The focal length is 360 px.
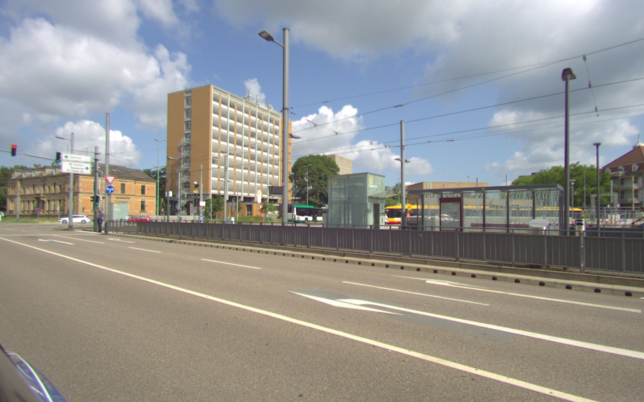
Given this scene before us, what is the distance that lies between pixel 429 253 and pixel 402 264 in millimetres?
856

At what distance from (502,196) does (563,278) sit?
11.9m

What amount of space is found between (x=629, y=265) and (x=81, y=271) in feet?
41.0

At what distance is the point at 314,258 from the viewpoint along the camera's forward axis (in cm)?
1255

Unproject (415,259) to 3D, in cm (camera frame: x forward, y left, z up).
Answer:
(1056, -278, -169)

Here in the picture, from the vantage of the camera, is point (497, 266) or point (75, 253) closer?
point (497, 266)

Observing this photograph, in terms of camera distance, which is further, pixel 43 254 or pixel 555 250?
pixel 43 254

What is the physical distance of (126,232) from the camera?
24.8 metres

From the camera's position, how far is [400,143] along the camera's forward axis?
22.9 m

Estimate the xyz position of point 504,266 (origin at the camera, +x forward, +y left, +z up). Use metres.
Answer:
(8.99, -4.62, -1.62)

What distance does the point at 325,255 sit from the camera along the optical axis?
41.8 ft

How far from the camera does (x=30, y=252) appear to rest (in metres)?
13.0

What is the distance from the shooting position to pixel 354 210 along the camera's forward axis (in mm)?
25686

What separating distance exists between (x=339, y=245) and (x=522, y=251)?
18.9ft

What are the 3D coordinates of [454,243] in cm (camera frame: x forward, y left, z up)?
(994, -371, -115)

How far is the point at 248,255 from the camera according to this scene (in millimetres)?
13293

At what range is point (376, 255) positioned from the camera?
37.8ft

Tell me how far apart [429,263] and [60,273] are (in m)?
9.48

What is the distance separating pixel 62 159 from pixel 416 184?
57030 mm

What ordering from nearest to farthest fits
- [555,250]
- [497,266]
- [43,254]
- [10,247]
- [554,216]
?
[555,250]
[497,266]
[43,254]
[10,247]
[554,216]

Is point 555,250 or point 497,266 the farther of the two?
point 497,266

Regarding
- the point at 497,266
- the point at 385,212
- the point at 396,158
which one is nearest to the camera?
the point at 497,266

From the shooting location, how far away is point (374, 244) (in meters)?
11.7
